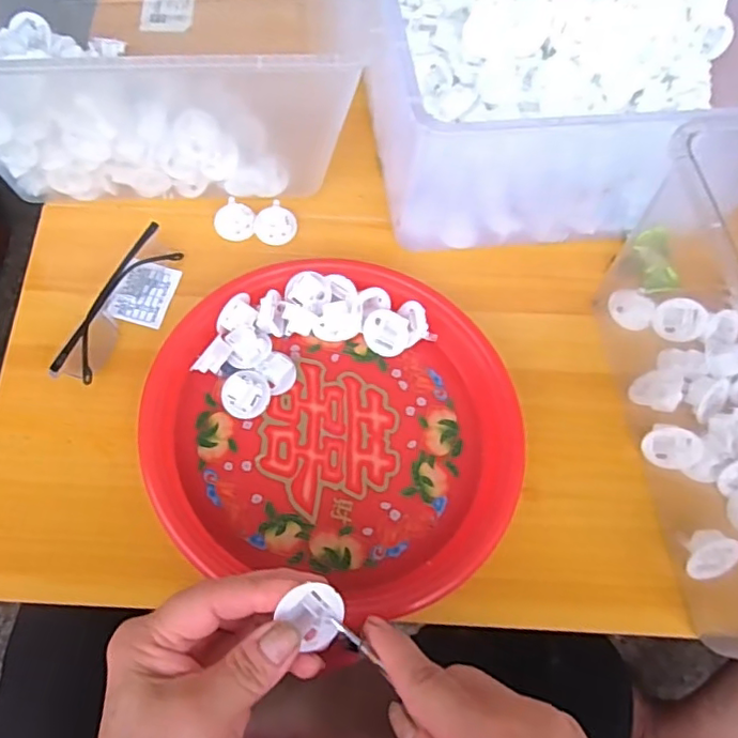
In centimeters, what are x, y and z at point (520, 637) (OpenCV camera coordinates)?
(11.1, 20.8, 48.5)

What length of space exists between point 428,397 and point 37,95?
33.6cm

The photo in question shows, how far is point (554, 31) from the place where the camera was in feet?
1.620

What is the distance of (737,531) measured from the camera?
0.432 m

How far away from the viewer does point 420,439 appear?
0.417 metres

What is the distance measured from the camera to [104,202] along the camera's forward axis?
0.452m

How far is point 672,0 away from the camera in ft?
1.642

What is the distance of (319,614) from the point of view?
277 millimetres

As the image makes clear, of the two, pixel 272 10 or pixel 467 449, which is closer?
pixel 467 449

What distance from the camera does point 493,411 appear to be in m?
0.420

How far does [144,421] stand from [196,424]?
0.036m

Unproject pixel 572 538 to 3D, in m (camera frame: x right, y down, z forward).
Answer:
(0.125, 0.109, 0.409)

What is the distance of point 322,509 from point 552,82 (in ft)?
1.202

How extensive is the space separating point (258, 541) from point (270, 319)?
152mm

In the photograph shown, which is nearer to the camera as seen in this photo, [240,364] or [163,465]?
[163,465]

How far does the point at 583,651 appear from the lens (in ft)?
1.541

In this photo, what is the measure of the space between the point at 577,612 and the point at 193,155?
395 mm

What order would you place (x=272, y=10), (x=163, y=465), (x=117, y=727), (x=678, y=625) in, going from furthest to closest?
(x=272, y=10), (x=678, y=625), (x=163, y=465), (x=117, y=727)

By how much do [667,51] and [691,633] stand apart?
41.2 centimetres

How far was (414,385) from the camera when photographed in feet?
1.420

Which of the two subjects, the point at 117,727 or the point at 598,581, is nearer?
the point at 117,727

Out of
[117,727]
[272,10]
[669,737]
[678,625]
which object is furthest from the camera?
[669,737]

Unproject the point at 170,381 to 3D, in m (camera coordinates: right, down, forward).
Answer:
(-0.134, 0.009, 0.387)
